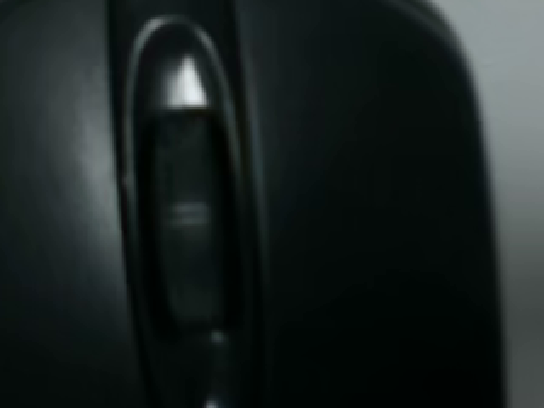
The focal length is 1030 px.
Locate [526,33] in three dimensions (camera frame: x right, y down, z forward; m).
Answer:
(0.028, -0.019, 0.115)

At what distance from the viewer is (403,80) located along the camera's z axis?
9.4 centimetres

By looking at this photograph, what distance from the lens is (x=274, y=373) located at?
0.310ft

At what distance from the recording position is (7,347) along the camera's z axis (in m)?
0.094

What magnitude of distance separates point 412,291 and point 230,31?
1.14 inches

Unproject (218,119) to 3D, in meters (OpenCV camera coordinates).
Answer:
(-0.005, -0.007, 0.090)

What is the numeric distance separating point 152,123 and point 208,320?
1.8 cm

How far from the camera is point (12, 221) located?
3.63 inches

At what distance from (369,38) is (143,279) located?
0.030 meters

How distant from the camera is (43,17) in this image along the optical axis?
9.0cm

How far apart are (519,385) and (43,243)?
7.0 centimetres

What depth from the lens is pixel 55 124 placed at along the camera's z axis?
0.297 feet

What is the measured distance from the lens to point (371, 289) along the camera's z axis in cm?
9.4

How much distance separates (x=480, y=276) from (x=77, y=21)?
0.044 meters

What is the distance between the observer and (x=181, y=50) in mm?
90

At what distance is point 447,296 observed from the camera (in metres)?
0.097

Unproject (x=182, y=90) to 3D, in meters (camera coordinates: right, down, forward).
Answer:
(-0.008, -0.010, 0.090)
